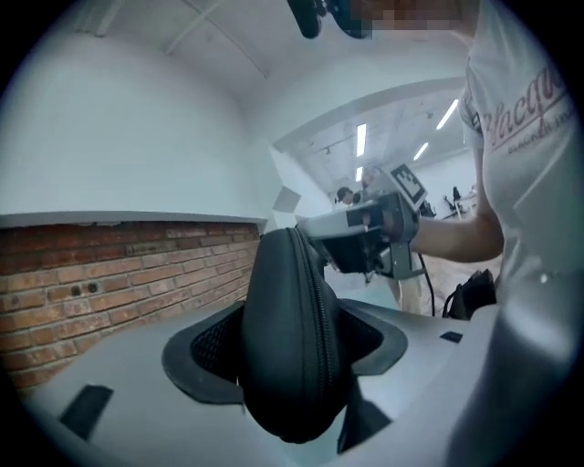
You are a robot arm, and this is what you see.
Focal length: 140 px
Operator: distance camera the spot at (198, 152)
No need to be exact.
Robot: The distance from the camera to the spot at (198, 152) is 69 cm.
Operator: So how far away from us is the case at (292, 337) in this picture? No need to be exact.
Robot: The camera depth at the case at (292, 337) is 7 cm.
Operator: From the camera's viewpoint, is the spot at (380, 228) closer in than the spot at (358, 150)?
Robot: Yep
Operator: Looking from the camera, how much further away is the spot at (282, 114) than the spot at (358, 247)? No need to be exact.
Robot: The difference in camera distance, the spot at (282, 114) minus the spot at (358, 247), is 100 cm.
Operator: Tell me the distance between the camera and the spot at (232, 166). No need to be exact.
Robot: The spot at (232, 166) lies at roughly 95 cm from the camera.
